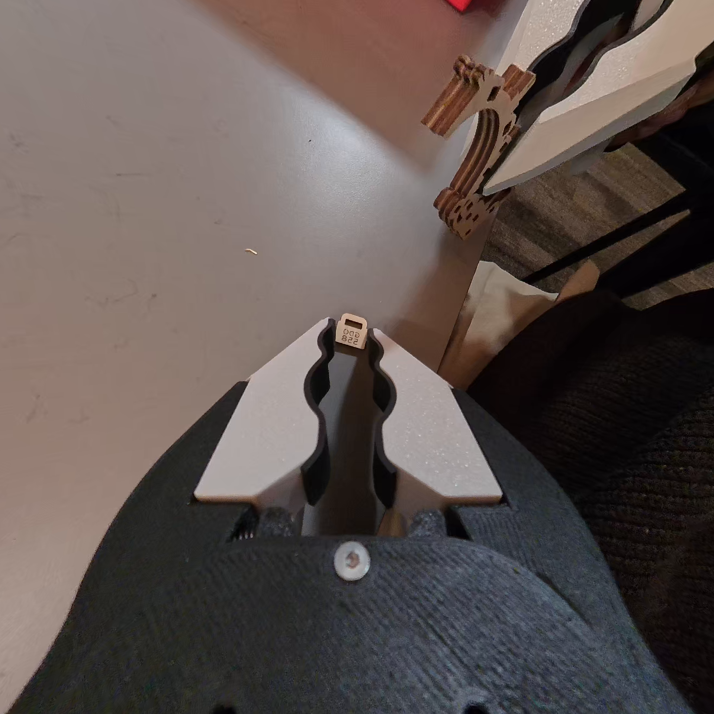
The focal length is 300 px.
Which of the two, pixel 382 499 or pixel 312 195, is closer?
pixel 382 499

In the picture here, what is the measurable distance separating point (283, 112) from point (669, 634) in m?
0.303

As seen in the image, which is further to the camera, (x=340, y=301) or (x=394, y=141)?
(x=394, y=141)

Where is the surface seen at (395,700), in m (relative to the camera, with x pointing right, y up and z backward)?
(0.005, -0.043, -0.037)

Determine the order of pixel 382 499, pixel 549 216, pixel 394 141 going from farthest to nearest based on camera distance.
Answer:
pixel 549 216
pixel 394 141
pixel 382 499

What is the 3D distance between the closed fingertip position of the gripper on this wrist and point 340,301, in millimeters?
18

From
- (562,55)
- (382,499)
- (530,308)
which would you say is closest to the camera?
(382,499)

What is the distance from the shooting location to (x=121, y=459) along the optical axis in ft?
0.398

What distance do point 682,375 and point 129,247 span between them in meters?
0.279

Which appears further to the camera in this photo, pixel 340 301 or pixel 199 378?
pixel 340 301

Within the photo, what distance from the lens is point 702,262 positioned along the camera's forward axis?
290 millimetres

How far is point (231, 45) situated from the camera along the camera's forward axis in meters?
0.165

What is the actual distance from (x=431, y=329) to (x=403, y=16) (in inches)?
8.59

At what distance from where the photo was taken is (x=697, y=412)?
0.136m

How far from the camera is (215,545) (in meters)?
0.056

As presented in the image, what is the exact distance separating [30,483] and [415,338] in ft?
0.572

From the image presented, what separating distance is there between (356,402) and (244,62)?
0.197 meters

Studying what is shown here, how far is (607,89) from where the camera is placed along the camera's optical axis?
0.099 meters

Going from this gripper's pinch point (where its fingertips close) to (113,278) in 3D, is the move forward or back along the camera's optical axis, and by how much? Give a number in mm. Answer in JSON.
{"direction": "back", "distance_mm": 21}

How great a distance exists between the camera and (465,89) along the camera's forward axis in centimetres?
8.2

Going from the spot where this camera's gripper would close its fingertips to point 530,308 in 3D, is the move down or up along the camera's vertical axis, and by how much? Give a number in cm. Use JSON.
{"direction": "up", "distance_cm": 3.4}

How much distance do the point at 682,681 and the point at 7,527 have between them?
0.856 ft

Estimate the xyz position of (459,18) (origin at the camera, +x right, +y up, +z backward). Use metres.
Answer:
(0.074, 0.245, -0.217)

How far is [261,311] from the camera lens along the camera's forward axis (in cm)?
14.6

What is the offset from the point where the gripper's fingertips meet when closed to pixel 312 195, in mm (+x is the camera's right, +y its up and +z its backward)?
(-24, 74, -11)

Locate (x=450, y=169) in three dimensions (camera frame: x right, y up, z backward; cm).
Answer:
(6.0, 12.1, -19.2)

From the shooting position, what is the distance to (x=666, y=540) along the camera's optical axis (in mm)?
126
